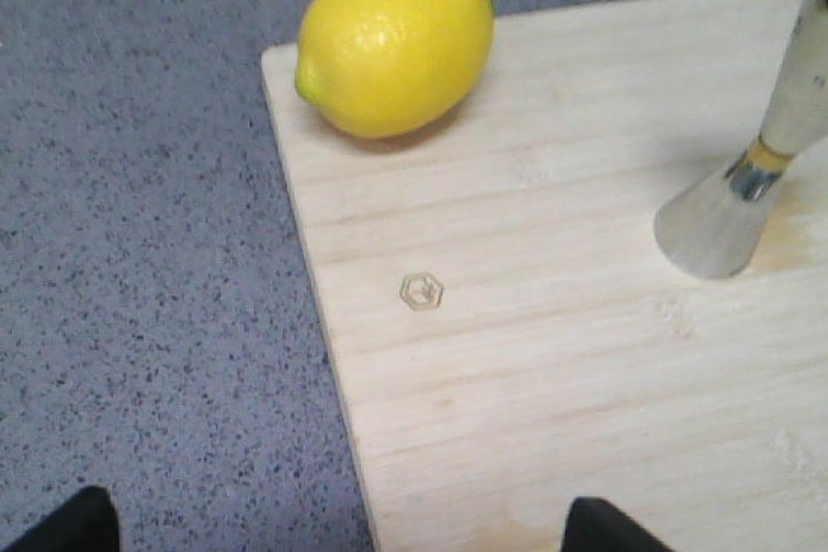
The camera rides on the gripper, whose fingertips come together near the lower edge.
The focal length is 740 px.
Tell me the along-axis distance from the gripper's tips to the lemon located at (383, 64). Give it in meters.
0.198
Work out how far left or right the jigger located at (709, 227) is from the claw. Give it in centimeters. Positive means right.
14.3
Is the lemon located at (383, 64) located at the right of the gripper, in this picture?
yes
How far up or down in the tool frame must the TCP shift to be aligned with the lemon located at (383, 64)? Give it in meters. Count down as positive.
-0.068
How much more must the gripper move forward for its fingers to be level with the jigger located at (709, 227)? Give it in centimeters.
18.6
